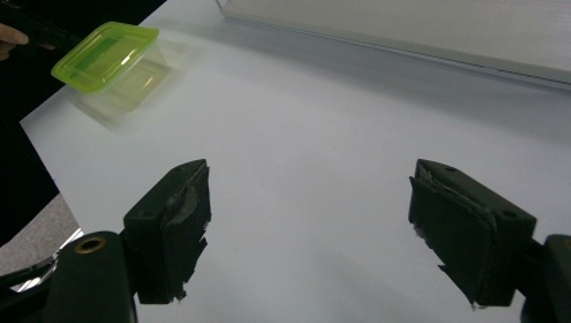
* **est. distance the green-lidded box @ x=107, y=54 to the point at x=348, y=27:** 12in
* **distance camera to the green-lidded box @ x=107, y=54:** 15in
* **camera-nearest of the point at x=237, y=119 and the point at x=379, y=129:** the point at x=379, y=129
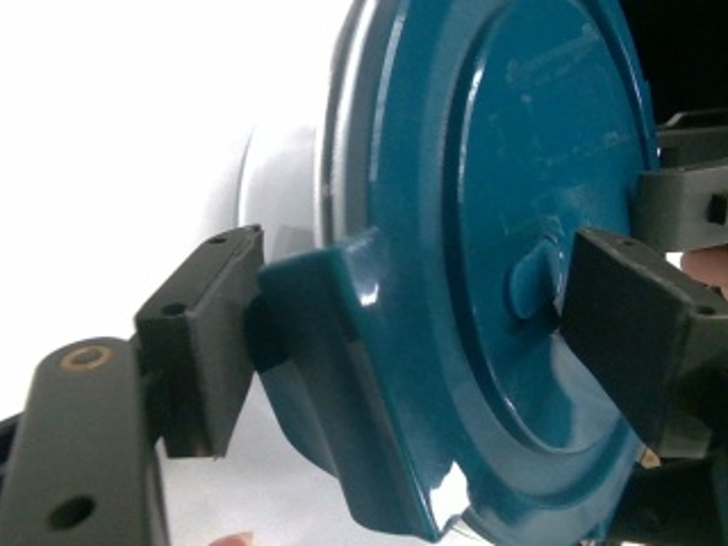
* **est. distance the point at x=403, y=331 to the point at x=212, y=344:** 1in
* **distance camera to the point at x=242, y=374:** 3in
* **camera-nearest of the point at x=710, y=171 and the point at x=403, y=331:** the point at x=403, y=331
